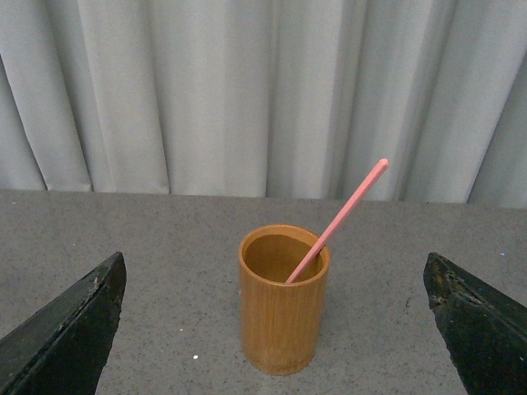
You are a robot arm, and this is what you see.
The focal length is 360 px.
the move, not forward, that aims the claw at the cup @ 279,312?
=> 27 mm to the right, 185 mm down
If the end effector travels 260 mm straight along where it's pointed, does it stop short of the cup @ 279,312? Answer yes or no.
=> no
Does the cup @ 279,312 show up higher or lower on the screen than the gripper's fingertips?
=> lower
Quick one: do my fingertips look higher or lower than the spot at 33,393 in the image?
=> higher
